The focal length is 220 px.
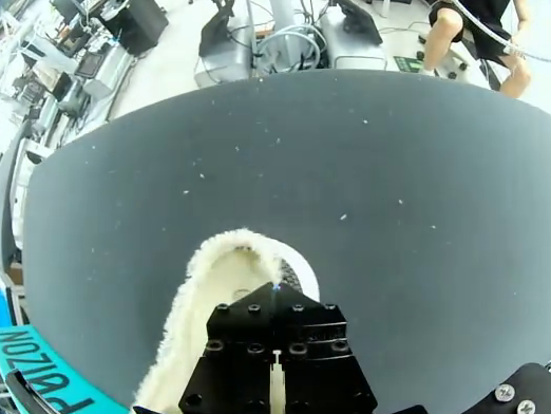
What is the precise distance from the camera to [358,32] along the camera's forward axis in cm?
65.9

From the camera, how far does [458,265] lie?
0.399 ft

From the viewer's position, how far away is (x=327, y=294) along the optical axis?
5.40 inches

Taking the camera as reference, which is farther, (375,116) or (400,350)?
(375,116)

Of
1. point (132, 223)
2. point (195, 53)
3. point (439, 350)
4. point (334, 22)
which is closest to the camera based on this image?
point (439, 350)

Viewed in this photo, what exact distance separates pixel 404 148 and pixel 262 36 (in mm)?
1238

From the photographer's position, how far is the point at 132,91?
1.264 metres

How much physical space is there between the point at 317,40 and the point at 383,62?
0.969 feet

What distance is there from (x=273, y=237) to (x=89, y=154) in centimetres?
26.8

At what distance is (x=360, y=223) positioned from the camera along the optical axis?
142 mm

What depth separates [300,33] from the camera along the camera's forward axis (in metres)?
0.697

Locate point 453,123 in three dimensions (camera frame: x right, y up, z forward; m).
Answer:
(0.159, 0.075, 0.141)

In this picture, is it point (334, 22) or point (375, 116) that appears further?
point (334, 22)

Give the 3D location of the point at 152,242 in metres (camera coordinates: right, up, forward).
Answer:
(-0.104, -0.030, 0.167)

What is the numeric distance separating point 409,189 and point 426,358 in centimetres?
13.4

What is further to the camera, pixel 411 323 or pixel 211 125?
pixel 211 125

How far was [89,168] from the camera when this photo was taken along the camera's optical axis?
20.7 centimetres

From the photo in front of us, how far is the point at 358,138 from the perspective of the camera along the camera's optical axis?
0.504 feet

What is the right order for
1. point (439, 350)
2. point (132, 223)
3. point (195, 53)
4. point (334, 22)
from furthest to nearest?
point (195, 53)
point (334, 22)
point (132, 223)
point (439, 350)

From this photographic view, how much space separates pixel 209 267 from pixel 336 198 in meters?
0.093

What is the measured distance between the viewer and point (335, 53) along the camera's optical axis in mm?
687

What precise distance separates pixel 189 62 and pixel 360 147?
1533 millimetres

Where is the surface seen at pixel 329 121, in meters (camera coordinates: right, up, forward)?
(0.042, 0.065, 0.160)
